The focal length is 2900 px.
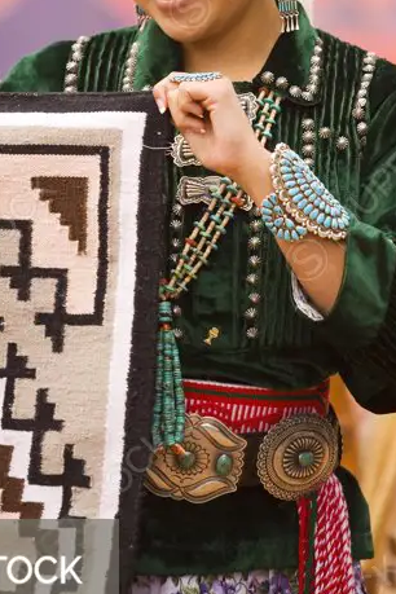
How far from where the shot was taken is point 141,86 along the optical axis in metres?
3.22

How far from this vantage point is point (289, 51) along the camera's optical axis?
10.7 ft

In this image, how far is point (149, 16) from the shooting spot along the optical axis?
128 inches

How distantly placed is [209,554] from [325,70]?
1.89ft

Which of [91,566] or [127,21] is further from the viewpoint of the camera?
[127,21]

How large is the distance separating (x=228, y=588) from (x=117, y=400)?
0.28 meters

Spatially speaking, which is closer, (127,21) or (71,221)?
(71,221)

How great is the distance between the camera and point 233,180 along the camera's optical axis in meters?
2.93

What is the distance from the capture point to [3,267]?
295 cm

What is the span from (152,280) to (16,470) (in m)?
0.24

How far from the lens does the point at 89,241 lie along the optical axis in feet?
9.65

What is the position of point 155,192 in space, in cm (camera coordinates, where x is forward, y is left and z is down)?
(293, 4, -11)

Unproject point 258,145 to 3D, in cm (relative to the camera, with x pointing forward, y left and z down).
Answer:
(286, -6, -15)

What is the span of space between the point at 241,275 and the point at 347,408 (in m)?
1.25

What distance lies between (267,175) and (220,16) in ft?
1.16

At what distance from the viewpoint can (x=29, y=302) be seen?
9.67 feet

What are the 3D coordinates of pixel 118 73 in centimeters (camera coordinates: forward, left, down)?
(332, 9, -26)

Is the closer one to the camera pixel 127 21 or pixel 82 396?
pixel 82 396

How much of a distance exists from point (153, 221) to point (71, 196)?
0.29ft

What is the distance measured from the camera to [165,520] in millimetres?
3053

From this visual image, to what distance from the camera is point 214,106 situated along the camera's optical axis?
2827 millimetres
